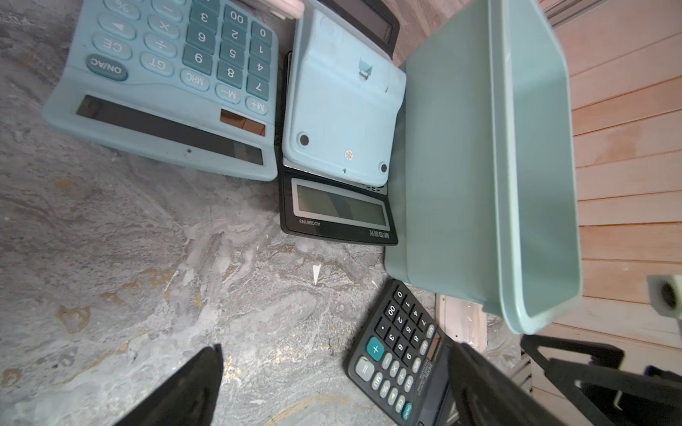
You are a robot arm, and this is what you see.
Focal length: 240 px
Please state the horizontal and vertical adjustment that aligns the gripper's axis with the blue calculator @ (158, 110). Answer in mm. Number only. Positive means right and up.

-108, 77

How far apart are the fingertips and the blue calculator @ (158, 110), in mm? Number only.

164

